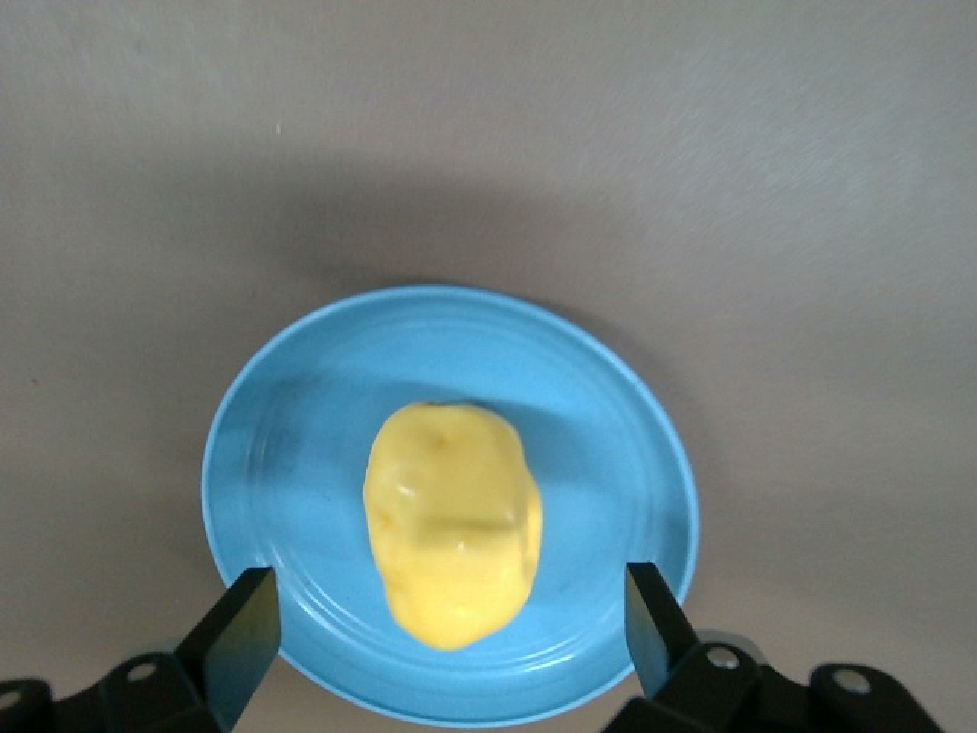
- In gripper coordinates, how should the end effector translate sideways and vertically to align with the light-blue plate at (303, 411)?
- 2.6 inches left, 1.3 inches up
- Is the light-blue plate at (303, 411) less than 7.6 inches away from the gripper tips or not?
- Yes
